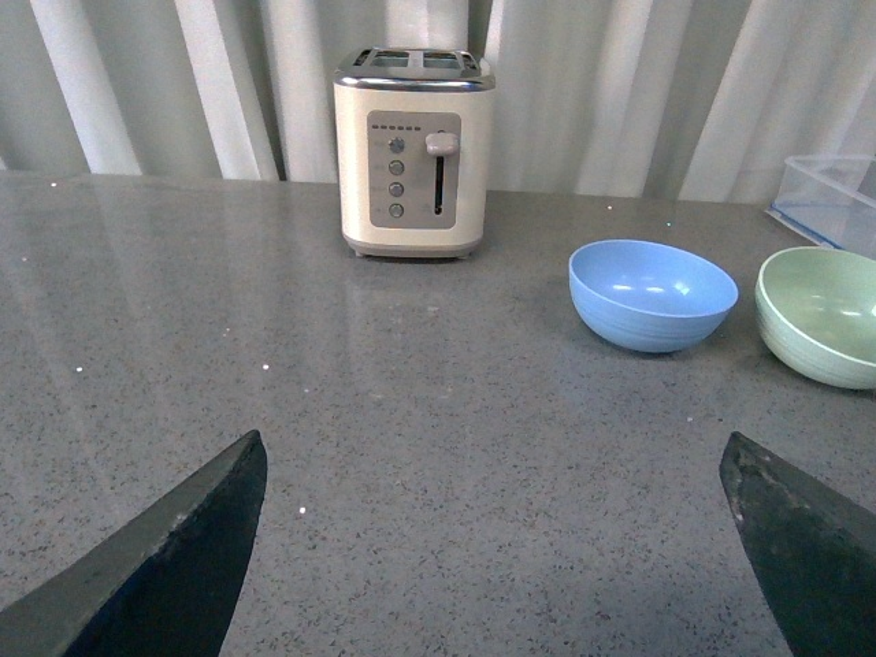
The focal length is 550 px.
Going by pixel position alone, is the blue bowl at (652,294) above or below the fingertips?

above

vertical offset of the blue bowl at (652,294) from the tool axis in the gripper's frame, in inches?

down: 5.9

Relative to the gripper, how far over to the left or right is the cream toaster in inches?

left: 1.3

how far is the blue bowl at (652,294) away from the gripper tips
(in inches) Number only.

17.7

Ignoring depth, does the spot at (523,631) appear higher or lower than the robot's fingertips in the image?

lower

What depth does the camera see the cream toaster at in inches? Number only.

19.9

